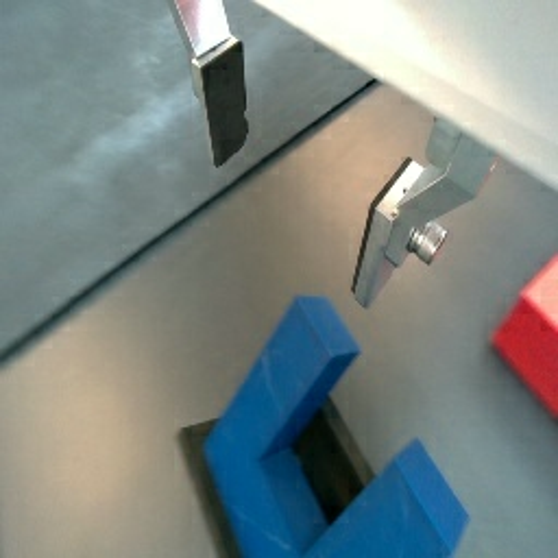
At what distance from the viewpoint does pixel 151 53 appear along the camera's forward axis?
0.985 ft

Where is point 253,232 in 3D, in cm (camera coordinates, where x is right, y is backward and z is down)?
(-1.7, -30.9, -3.2)

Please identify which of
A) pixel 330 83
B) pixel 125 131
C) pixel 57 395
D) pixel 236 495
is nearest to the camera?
pixel 236 495

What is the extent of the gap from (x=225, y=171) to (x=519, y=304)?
246 millimetres

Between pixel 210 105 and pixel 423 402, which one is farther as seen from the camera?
pixel 423 402

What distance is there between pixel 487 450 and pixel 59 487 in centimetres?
29.3

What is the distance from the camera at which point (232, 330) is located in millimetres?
273

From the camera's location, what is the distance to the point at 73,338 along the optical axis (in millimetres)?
290

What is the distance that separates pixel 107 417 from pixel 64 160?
0.547 feet

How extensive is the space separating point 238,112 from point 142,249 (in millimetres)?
194

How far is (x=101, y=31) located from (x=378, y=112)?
0.264 m

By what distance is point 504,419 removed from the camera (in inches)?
8.67

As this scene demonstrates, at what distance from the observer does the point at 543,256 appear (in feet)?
0.857

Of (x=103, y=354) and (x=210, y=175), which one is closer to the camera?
(x=103, y=354)

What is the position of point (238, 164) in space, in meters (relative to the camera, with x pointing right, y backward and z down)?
(-0.033, -0.328, -0.083)

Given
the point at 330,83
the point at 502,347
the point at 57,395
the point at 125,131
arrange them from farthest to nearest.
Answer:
the point at 330,83, the point at 125,131, the point at 57,395, the point at 502,347

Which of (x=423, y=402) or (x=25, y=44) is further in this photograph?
(x=25, y=44)

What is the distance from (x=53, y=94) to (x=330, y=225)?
24.9 centimetres

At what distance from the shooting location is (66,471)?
246 mm

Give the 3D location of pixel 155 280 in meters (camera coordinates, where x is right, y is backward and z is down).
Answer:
(-0.104, -0.302, 0.001)

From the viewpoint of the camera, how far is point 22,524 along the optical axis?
23.5 centimetres

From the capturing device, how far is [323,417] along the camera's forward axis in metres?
0.190

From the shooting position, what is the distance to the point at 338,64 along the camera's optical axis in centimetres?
34.9
